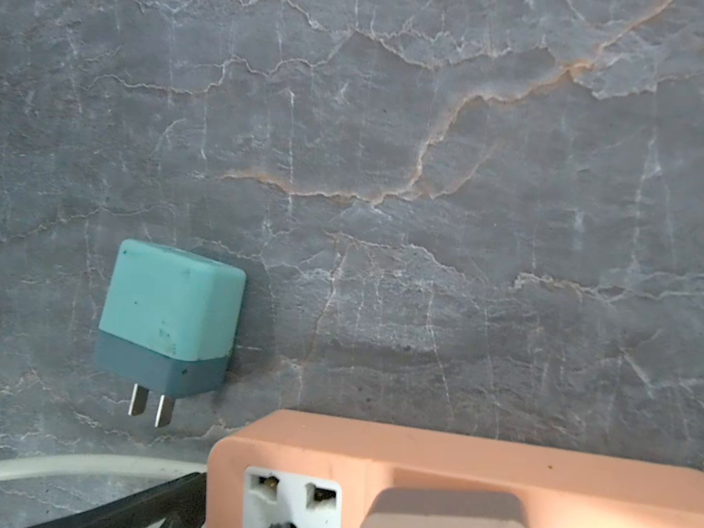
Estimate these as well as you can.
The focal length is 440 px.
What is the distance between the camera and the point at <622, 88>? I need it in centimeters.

about 13.3 centimeters

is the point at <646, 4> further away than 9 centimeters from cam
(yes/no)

yes

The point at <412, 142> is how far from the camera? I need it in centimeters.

about 16.1 centimeters

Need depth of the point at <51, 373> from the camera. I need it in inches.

about 8.8 inches

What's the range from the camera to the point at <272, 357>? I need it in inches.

about 7.0 inches

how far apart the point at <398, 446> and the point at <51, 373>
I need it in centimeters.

about 17.4 centimeters

